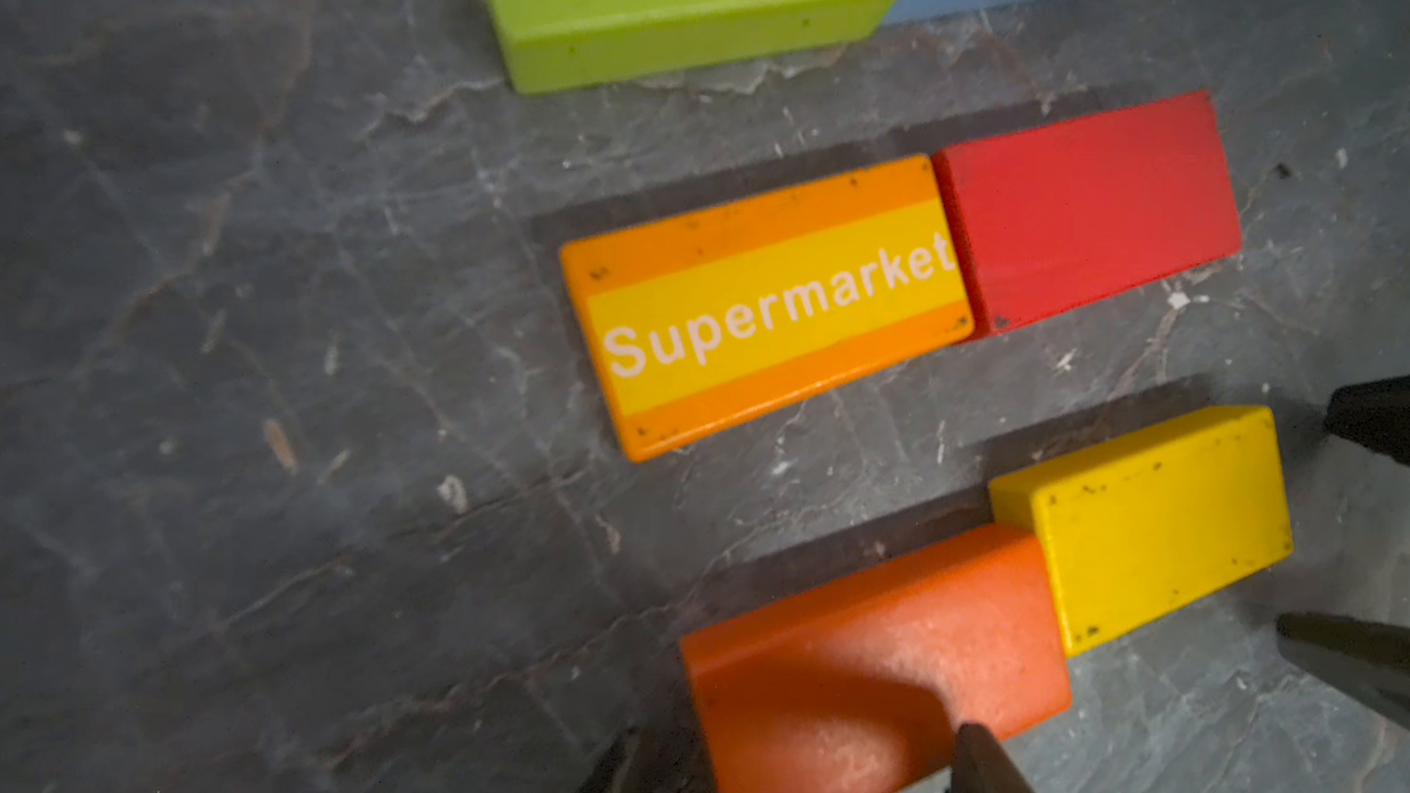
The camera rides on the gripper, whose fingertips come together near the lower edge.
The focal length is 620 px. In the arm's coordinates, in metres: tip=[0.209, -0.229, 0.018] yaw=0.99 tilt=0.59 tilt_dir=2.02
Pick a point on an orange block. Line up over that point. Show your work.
Orange block: pixel (870, 690)
Going straight down, the gripper lands at: (796, 772)
Offset right in the picture ≈ 0.010 m
Offset up in the picture ≈ 0.012 m
Picture right, in the arm's axes = (cos(yaw), sin(yaw)) = (cos(0.99), sin(0.99)) = (0.549, 0.836)
Picture up, in the arm's axes = (-sin(yaw), cos(yaw)) = (-0.836, 0.549)
Move = offset right · picture right + offset up · picture up = 0.010 · (0.549, 0.836) + 0.012 · (-0.836, 0.549) = (-0.005, 0.015) m
Goal = tip + move = (0.209, -0.229) + (-0.005, 0.015) = (0.204, -0.214) m
Length of the move = √((-0.005)² + 0.015²) = 0.016 m
Lined up to begin with (within 0.02 m)? 0.016 < 0.02, so yes
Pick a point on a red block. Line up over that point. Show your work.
Red block: pixel (1093, 212)
Going straight down, the gripper lands at: (796, 772)
Offset right in the picture ≈ 0.052 m
Offset up in the picture ≈ 0.085 m
Picture right, in the arm's axes = (cos(yaw), sin(yaw)) = (cos(0.99), sin(0.99)) = (0.549, 0.836)
Picture up, in the arm's axes = (-sin(yaw), cos(yaw)) = (-0.836, 0.549)
Move = offset right · picture right + offset up · picture up = 0.052 · (0.549, 0.836) + 0.085 · (-0.836, 0.549) = (-0.043, 0.090) m
Goal = tip + move = (0.209, -0.229) + (-0.043, 0.090) = (0.166, -0.139) m
Length of the move = √((-0.043)² + 0.090²) = 0.100 m
Lined up to begin with (within 0.02 m)? 0.100 ≥ 0.02, so no
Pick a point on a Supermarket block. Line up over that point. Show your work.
Supermarket block: pixel (764, 306)
Going straight down, the gripper lands at: (796, 772)
Offset right in the picture ≈ -0.007 m
Offset up in the picture ≈ 0.066 m
Picture right, in the arm's axes = (cos(yaw), sin(yaw)) = (cos(0.99), sin(0.99)) = (0.549, 0.836)
Picture up, in the arm's axes = (-sin(yaw), cos(yaw)) = (-0.836, 0.549)
Move = offset right · picture right + offset up · picture up = -0.007 · (0.549, 0.836) + 0.066 · (-0.836, 0.549) = (-0.059, 0.030) m
Goal = tip + move = (0.209, -0.229) + (-0.059, 0.030) = (0.150, -0.199) m
Length of the move = √((-0.059)² + 0.030²) = 0.066 m
Lined up to begin with (within 0.02 m)? 0.066 ≥ 0.02, so no
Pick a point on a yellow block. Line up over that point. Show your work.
Yellow block: pixel (1147, 529)
Going straight down, the gripper lands at: (796, 772)
Offset right in the picture ≈ 0.065 m
Offset up in the picture ≈ 0.033 m
Picture right, in the arm's axes = (cos(yaw), sin(yaw)) = (cos(0.99), sin(0.99)) = (0.549, 0.836)
Picture up, in the arm's axes = (-sin(yaw), cos(yaw)) = (-0.836, 0.549)
Move = offset right · picture right + offset up · picture up = 0.065 · (0.549, 0.836) + 0.033 · (-0.836, 0.549) = (0.008, 0.072) m
Goal = tip + move = (0.209, -0.229) + (0.008, 0.072) = (0.217, -0.157) m
Length of the move = √(0.008² + 0.072²) = 0.072 m
Lined up to begin with (within 0.02 m)? 0.072 ≥ 0.02, so no
